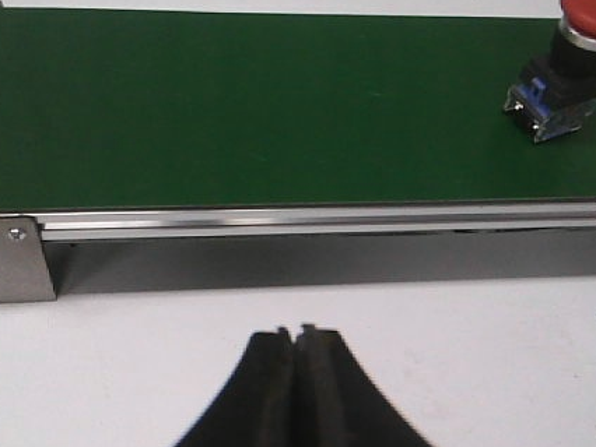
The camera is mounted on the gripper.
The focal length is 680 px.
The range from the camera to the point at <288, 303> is 14.7 inches.
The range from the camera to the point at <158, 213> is 12.4 inches.
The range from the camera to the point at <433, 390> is 13.9 inches.
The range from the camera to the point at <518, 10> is 22.3 inches.
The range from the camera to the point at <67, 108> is 13.7 inches.
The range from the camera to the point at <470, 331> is 14.8 inches.
